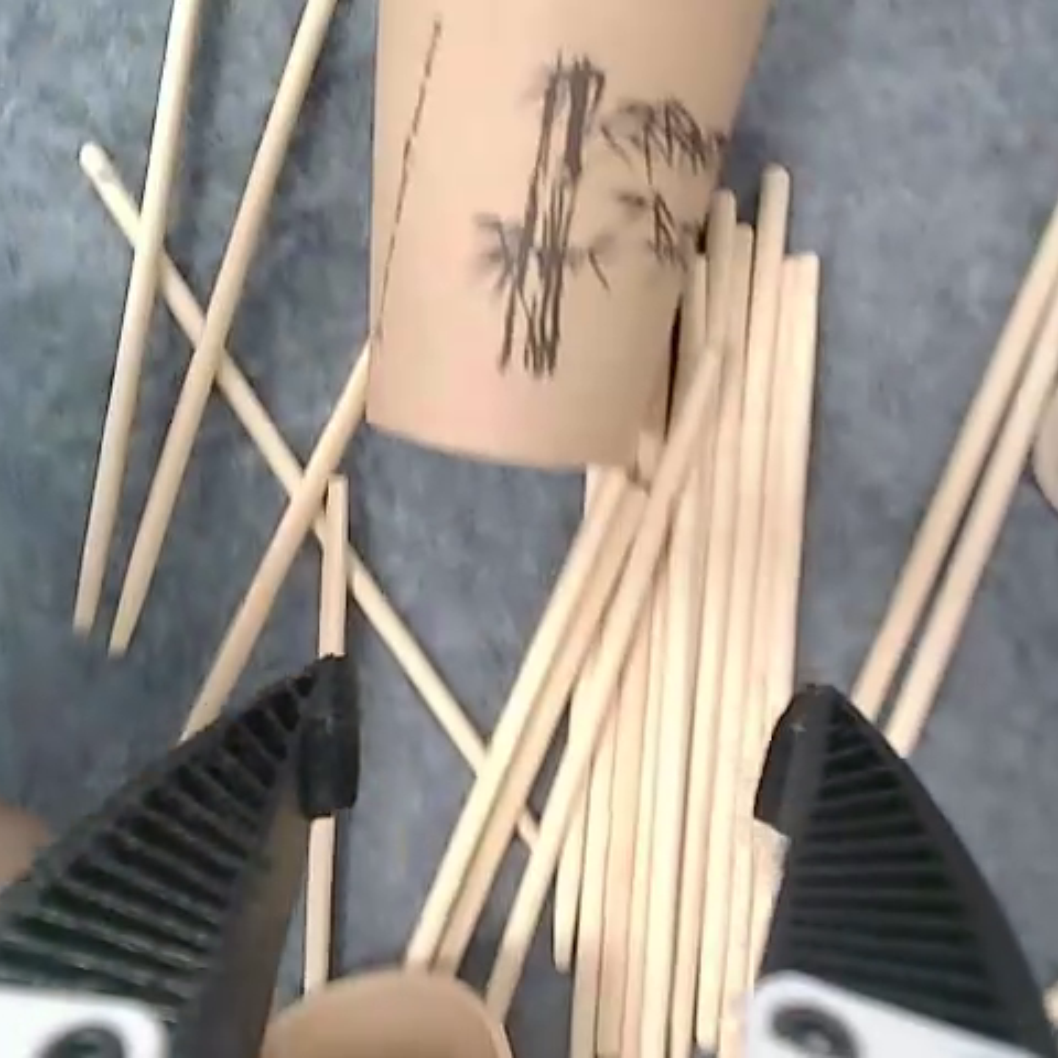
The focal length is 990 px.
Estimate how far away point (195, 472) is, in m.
0.23
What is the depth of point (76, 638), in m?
0.24
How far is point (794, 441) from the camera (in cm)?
21.9
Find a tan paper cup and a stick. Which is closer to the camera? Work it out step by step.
Tan paper cup: pixel (554, 131), depth ≈ 15.9 cm
Stick: pixel (201, 380), depth ≈ 22.5 cm
Depths: 15.9 < 22.5
Answer: tan paper cup
